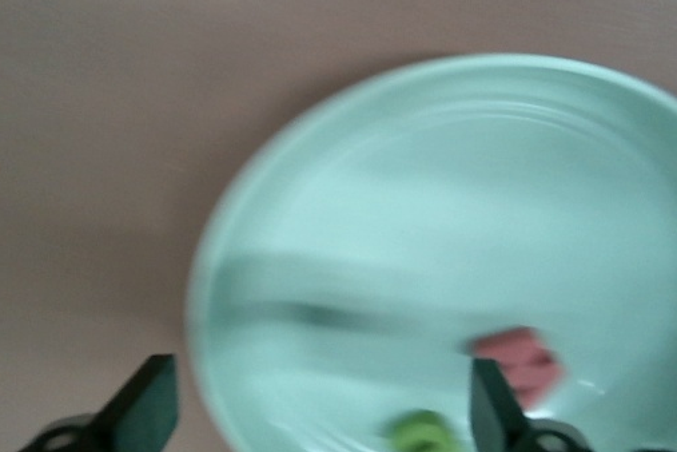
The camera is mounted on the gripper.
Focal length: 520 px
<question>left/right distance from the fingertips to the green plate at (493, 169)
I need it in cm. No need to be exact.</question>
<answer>For the fingers to line up with the green plate at (493, 169), the hand should shift 6 centimeters right.</answer>
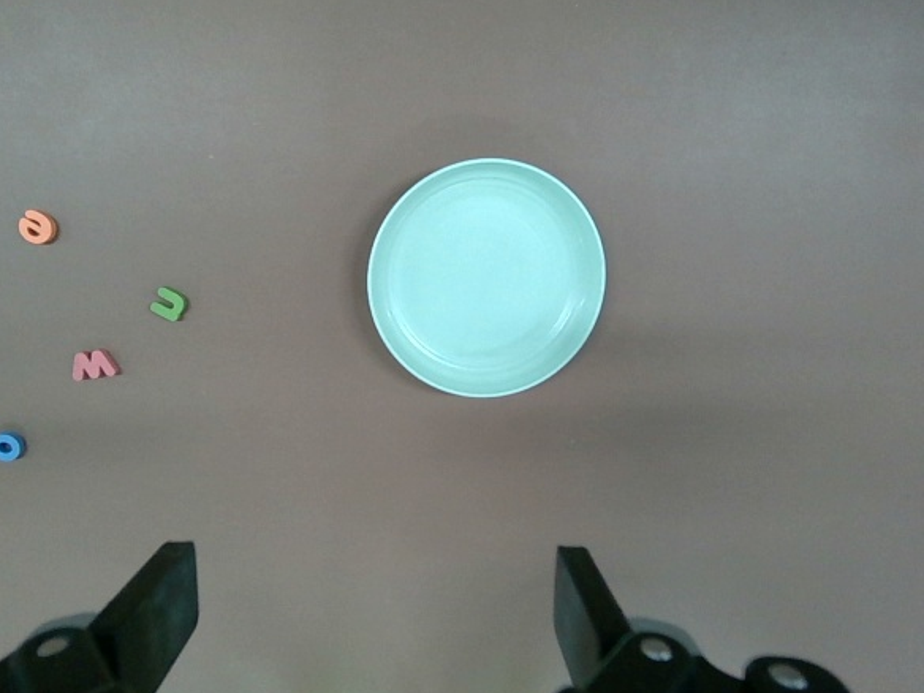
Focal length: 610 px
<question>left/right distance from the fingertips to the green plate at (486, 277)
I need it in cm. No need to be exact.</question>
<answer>For the fingers to line up with the green plate at (486, 277), the hand should shift 7 centimeters right.</answer>
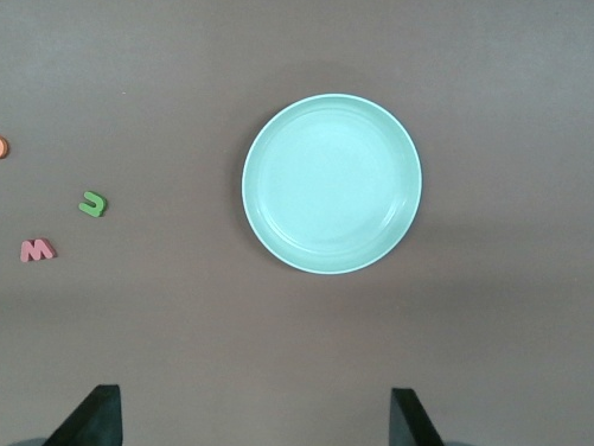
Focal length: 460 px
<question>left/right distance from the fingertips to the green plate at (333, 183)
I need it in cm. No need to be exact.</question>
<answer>For the fingers to line up with the green plate at (333, 183), the hand should shift 6 centimeters right.</answer>
